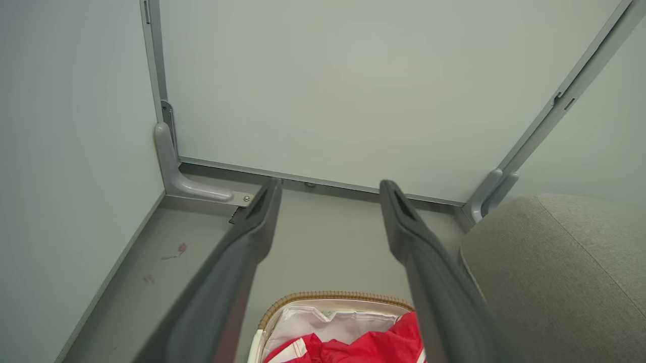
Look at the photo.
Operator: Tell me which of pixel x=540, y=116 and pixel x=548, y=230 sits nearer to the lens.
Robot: pixel x=548, y=230
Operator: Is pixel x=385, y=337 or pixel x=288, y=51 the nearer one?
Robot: pixel x=385, y=337
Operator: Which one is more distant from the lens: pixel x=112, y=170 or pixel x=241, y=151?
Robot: pixel x=241, y=151
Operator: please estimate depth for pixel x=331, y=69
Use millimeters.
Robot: 556
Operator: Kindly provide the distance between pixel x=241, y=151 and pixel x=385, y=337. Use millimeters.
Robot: 542
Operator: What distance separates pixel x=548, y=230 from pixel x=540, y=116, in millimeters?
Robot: 399
